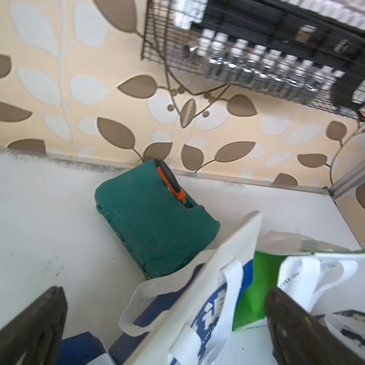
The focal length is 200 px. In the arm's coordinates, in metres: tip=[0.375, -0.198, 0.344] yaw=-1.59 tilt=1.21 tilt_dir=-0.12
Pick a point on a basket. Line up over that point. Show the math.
Basket: pixel (285, 62)
Going straight down, the gripper lands at: (115, 354)
Offset right in the picture ≈ 0.148 m
Offset up in the picture ≈ 0.253 m
Picture right, in the arm's axes = (cos(yaw), sin(yaw)) = (cos(-1.59), sin(-1.59)) = (-0.019, -1.000)
Picture up, in the arm's axes = (-sin(yaw), cos(yaw)) = (1.000, -0.019)
Move = offset right * picture right + offset up * picture up = 0.148 * (-0.019, -1.000) + 0.253 * (1.000, -0.019) = (0.250, -0.153) m
Goal = tip + move = (0.375, -0.198) + (0.250, -0.153) = (0.625, -0.351) m
Length of the move = sqrt(0.250^2 + (-0.153)^2) = 0.293 m
Already lined up (within 0.02 m)? 0.293 >= 0.02, so no
